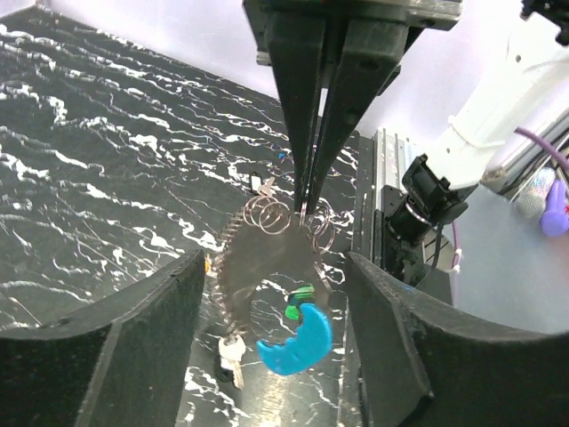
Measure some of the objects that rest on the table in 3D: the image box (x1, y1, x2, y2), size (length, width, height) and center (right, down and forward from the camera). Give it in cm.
- silver key: [219, 335, 246, 390]; [4.6, 2.9, 1.6]; [-5.4, 15.3, 35.6] cm

